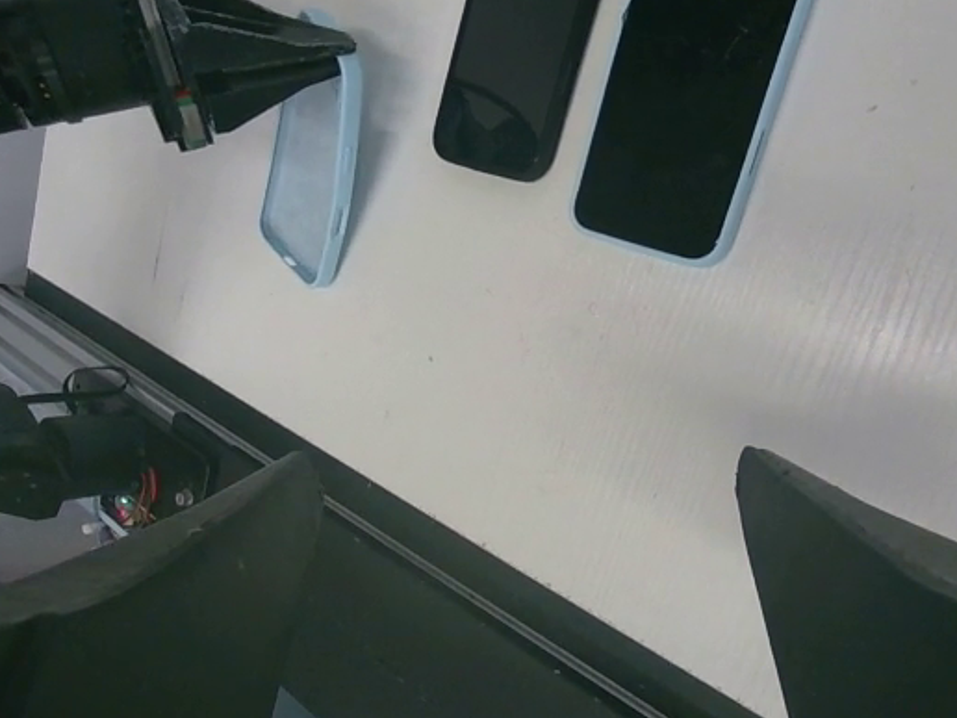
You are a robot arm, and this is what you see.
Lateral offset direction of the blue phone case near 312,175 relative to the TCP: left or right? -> Looks like left.
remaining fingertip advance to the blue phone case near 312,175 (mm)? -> I'd say 310 millimetres.
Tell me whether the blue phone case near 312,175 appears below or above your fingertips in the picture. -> In the picture, the blue phone case near 312,175 is above the fingertips.
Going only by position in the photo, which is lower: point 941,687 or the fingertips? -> In the photo, point 941,687 appears lower than the fingertips.
